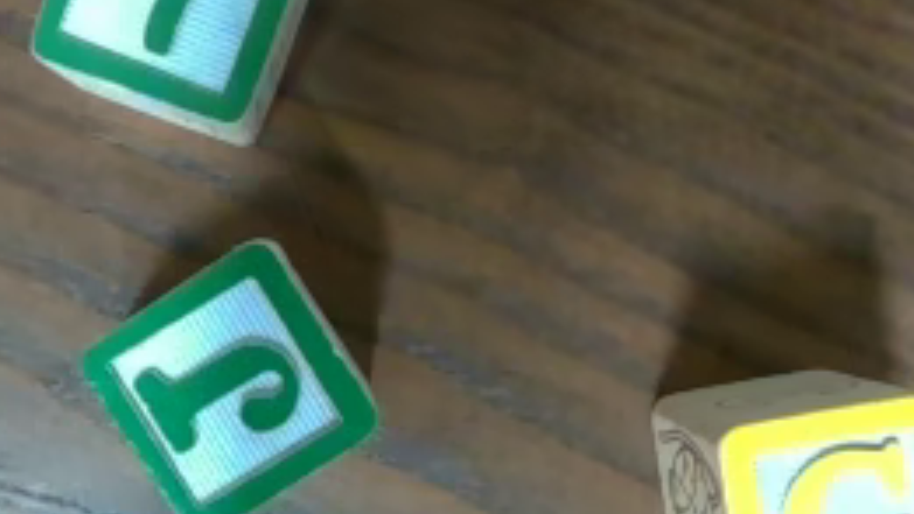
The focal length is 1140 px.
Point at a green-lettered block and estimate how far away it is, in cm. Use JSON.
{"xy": [229, 382], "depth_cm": 15.0}
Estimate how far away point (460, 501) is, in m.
0.181
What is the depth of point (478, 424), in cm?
18.1
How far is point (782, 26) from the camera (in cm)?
17.5
